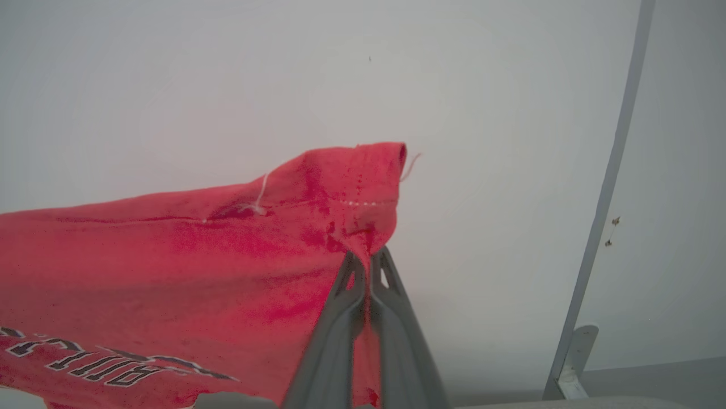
(1) I want to know how far the grey post at pixel column 606, row 198 is from the camera. A rough figure will do.
Solution: 36 cm
(2) Tell me how far into the scene pixel column 51, row 91 sits, measured from the camera. A rough figure will do.
Solution: 32 cm
(3) From the camera's point of view, which is nearer: pixel column 607, row 77 or pixel column 569, row 266?
Solution: pixel column 607, row 77
(4) What's the z-distance of pixel column 515, row 109 from the camera? A rough figure will do.
Solution: 32 cm
(5) distance camera pixel column 664, row 94
A rough figure will do.
Solution: 31 cm
(6) What depth would a depth sensor at the camera report for pixel column 643, row 48? A rough figure will do.
Solution: 29 cm
